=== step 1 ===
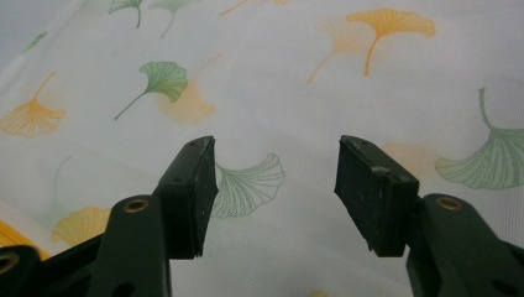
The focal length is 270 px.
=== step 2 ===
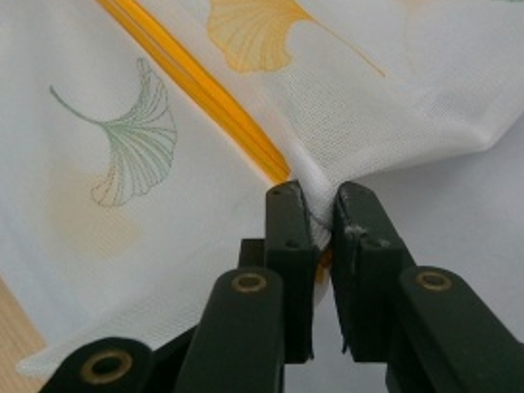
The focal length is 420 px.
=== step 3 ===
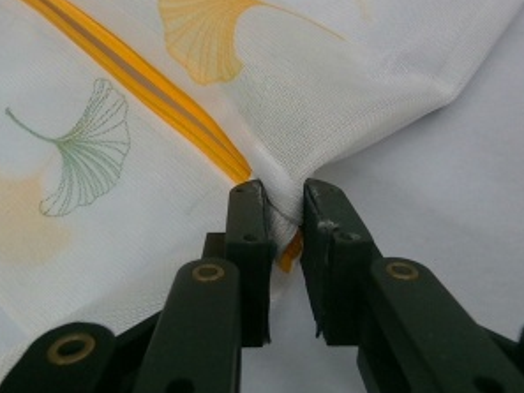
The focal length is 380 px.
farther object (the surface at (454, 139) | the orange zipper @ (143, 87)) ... The orange zipper @ (143, 87).
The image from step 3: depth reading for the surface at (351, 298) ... 3 inches.
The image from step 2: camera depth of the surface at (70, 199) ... 7 inches.
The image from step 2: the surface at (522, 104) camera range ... 5 inches.
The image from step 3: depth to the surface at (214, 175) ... 5 inches.
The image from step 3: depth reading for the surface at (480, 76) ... 4 inches.
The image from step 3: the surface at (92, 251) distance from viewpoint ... 6 inches.
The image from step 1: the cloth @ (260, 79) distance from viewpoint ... 7 inches.
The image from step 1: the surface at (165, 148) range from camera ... 7 inches.
